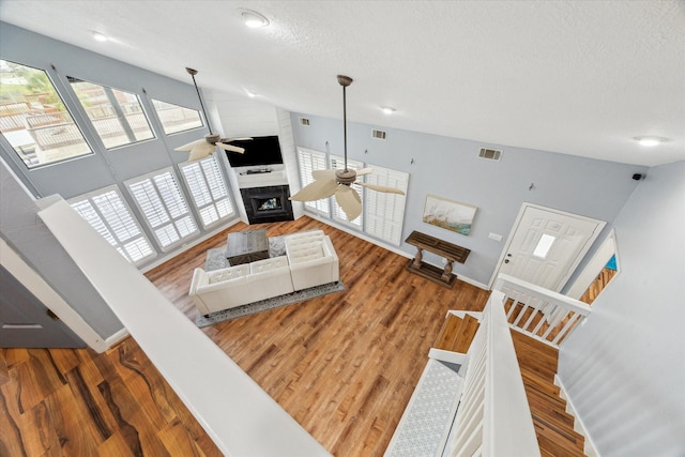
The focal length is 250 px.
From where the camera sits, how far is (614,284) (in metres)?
2.46

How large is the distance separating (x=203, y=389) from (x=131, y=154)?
595 centimetres

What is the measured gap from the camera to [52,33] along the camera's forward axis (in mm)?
3371

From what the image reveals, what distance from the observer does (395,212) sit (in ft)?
17.8

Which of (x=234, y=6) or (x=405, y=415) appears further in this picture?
(x=405, y=415)

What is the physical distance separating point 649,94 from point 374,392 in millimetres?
3791

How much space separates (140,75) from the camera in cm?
459

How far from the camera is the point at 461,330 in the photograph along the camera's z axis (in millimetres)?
3523

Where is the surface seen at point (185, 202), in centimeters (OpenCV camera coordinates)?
(-370, -61, 583)

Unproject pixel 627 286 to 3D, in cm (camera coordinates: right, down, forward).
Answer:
(256, 52, 221)

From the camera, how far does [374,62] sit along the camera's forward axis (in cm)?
157

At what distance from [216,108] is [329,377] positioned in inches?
221

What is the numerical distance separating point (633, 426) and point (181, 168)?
7.17 meters

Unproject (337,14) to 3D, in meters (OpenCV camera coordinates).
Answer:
(-0.02, -0.99, 1.15)

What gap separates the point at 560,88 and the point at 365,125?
3.88 metres

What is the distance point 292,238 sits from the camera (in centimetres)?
516

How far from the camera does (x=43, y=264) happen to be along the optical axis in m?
1.76

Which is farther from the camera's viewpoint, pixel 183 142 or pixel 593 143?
pixel 183 142

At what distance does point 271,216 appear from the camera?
6832 mm

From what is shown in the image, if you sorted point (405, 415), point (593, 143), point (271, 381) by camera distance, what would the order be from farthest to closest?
1. point (271, 381)
2. point (405, 415)
3. point (593, 143)

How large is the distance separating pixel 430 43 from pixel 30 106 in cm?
591

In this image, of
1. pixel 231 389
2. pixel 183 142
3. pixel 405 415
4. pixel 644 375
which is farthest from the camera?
pixel 183 142
